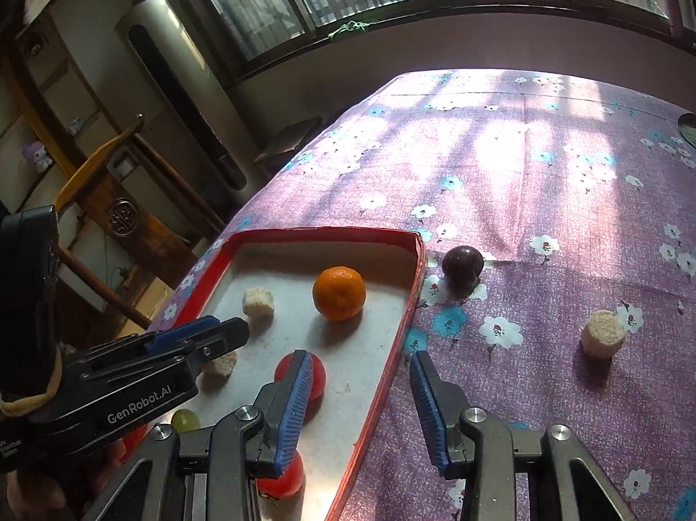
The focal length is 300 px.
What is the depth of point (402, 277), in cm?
21.0
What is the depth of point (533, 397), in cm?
13.1
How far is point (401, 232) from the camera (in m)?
0.197
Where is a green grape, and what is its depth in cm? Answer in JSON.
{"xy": [186, 419], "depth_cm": 17.8}
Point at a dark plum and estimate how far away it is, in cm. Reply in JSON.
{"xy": [463, 264], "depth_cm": 17.7}
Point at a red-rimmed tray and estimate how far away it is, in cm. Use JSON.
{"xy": [398, 336], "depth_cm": 15.4}
